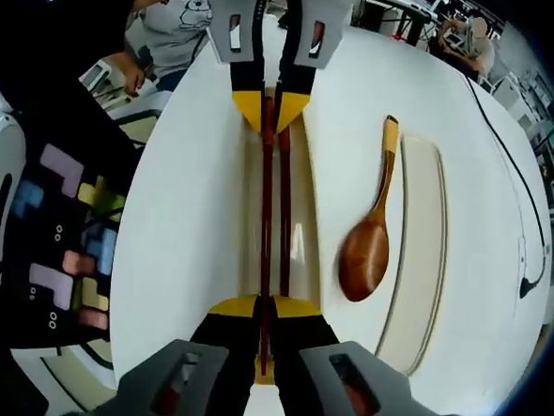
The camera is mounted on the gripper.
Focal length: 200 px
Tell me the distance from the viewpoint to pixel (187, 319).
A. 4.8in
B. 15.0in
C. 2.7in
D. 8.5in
A.
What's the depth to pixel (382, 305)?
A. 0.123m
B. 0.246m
A.
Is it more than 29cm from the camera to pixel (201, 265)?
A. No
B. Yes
A.
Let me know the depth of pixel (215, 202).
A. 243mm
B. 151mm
B.
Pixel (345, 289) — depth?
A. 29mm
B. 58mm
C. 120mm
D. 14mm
C.
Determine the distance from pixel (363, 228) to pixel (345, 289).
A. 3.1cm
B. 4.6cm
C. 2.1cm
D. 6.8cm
B.
